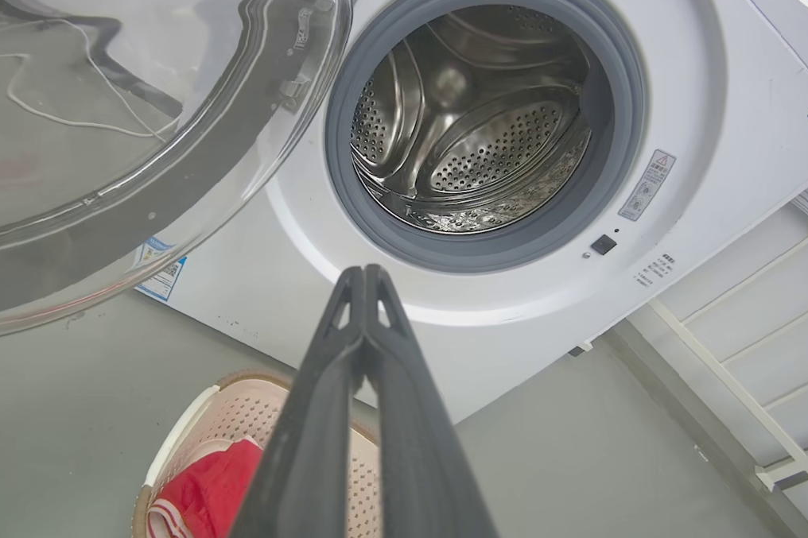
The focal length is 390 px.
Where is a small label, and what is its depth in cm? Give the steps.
Position in the image: (662, 160)
Opposite edges: (628, 218), (667, 153)
Apparent size = √((667 - 628)² + (218 - 153)²) = 76 px
Real size ≈ 8.1 cm
Depth = focal length · real size / apparent size = 390 · 8.1 / 76 = 41.6 cm
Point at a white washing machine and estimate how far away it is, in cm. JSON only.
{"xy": [697, 125], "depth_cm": 39.1}
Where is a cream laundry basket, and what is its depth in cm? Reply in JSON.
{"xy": [234, 411], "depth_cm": 49.7}
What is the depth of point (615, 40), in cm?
35.9
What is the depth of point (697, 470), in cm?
131.9
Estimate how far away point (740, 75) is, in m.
0.350
